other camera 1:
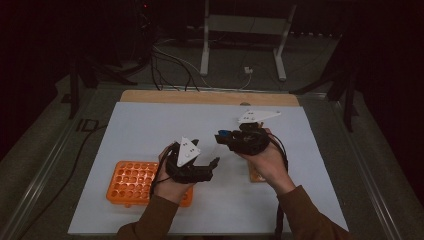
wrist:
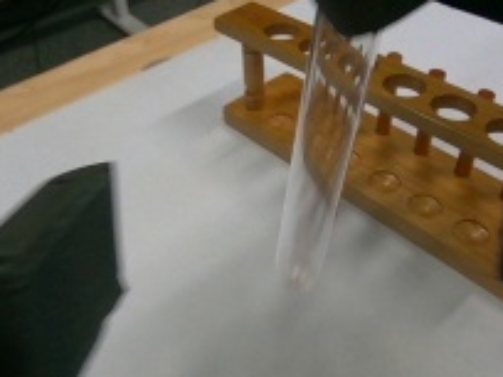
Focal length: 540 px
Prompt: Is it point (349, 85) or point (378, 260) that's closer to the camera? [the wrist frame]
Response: point (349, 85)

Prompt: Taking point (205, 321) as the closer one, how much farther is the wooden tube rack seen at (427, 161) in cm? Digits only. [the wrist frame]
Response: 5.7

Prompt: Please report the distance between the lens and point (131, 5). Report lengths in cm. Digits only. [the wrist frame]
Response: 201.7

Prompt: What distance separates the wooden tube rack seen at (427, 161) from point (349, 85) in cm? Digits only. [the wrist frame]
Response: 25.8

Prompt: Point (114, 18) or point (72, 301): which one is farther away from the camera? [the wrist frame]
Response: point (114, 18)

